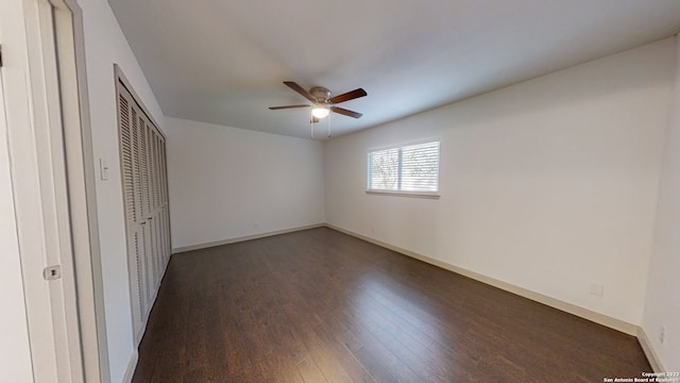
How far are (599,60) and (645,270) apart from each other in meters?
1.81

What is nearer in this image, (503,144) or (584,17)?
(584,17)

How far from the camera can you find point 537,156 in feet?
7.17

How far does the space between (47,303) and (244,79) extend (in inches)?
83.8

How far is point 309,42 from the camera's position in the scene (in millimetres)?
1628

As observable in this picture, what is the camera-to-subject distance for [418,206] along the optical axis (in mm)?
3408

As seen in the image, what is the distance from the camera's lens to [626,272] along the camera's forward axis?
177cm

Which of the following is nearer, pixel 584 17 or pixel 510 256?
pixel 584 17

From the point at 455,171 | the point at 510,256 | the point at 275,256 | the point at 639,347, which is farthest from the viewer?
the point at 275,256

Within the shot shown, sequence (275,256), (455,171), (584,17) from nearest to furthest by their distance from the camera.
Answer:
(584,17) → (455,171) → (275,256)

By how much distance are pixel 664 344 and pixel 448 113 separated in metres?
2.68

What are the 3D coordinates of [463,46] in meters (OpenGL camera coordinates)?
(0.99, 1.16, -1.66)

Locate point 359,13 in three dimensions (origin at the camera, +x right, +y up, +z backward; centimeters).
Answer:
(13, 115, -135)

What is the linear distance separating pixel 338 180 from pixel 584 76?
13.2 ft

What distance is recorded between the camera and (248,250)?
385 centimetres

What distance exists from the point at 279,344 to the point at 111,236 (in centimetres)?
138

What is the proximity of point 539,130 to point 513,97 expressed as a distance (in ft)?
1.52

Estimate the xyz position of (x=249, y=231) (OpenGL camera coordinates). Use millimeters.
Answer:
(-1969, -863, -4508)

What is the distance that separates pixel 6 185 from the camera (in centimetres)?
82

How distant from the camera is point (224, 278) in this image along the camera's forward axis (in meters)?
2.79

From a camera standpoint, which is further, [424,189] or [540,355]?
[424,189]

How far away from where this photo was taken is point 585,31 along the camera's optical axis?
149 centimetres

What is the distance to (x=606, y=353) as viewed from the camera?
1563mm
